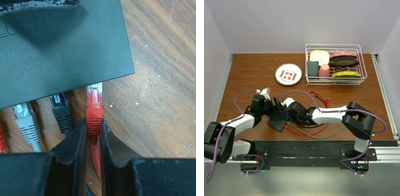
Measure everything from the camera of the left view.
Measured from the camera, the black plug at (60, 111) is 136 millimeters away.
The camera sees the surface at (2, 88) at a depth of 114 millimeters.
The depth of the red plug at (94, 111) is 131 millimeters.
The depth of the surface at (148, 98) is 150 millimeters.
